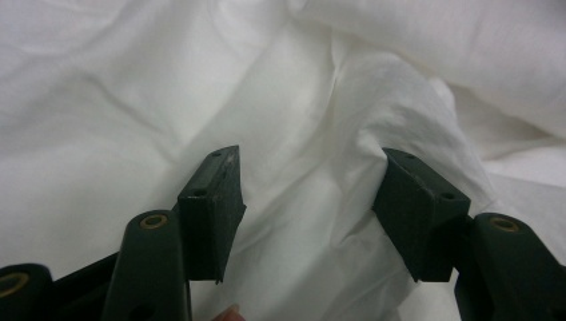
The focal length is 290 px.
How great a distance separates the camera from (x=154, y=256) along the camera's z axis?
2.39 inches

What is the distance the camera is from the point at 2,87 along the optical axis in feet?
0.44

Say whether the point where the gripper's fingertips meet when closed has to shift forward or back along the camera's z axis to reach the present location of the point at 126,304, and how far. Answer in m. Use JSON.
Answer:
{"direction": "back", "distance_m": 0.063}

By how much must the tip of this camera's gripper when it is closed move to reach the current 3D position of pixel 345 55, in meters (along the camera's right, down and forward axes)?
(0.028, -0.071, 0.060)

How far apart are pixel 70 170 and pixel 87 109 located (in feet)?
0.10

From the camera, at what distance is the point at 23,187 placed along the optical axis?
0.420 feet

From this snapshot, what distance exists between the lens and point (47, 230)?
0.12 metres

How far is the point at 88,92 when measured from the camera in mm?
145

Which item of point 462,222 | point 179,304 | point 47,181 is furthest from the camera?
point 47,181

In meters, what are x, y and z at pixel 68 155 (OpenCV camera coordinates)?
(-0.103, -0.002, 0.138)

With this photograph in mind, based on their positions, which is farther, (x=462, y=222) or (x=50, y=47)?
(x=50, y=47)

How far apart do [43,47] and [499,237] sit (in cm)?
20.6

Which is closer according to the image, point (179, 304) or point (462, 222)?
point (179, 304)

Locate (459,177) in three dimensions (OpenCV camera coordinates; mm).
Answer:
(82, 8, 135)

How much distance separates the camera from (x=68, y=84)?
0.14 meters

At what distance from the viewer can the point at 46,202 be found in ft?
0.42

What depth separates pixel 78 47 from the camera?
0.15 metres

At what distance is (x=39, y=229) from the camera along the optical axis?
11.9 cm

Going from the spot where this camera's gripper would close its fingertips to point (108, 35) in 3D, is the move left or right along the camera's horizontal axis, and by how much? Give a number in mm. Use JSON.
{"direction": "left", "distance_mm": 103}

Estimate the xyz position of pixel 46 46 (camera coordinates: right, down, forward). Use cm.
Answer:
(-12.2, -5.9, 14.8)

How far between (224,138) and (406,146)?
0.09 meters

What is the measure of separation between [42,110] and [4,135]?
18 mm

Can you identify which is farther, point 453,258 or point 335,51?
point 335,51

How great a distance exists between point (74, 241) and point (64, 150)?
55 mm

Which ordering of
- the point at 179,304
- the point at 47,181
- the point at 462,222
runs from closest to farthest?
the point at 179,304 < the point at 462,222 < the point at 47,181

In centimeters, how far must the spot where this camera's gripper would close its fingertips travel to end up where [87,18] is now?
15.3
